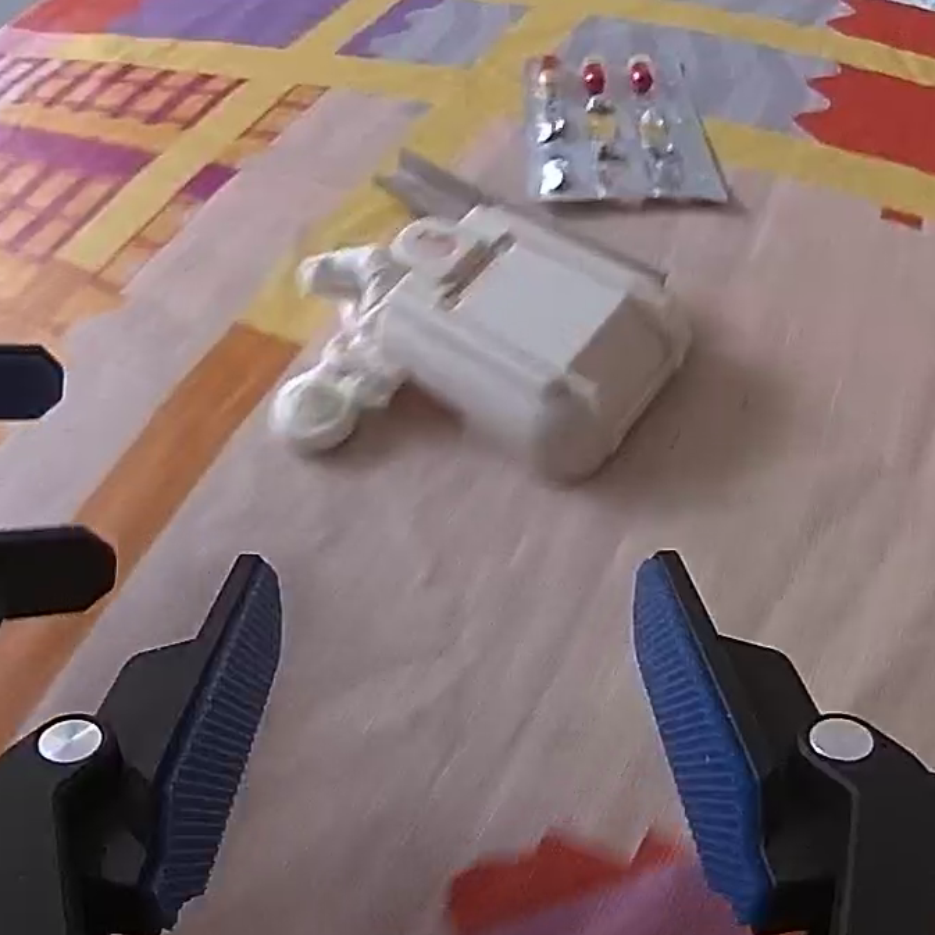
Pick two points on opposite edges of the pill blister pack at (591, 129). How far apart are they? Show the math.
Real size ~ 5.9 cm
Edges: (527, 131), (704, 128)
Size in pixels = sqrt((704 - 527)**2 + (131 - 128)**2) = 177 px
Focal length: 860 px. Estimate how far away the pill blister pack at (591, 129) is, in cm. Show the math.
Depth = focal length * real size / size in pixels = 860 * 5.9 / 177 = 28.7 cm
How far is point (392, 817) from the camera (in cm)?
14.1
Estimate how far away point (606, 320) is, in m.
0.18
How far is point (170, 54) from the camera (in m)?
0.36
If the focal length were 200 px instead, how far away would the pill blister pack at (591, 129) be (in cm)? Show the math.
Depth = focal length * real size / size in pixels = 200 * 5.9 / 177 = 6.7 cm
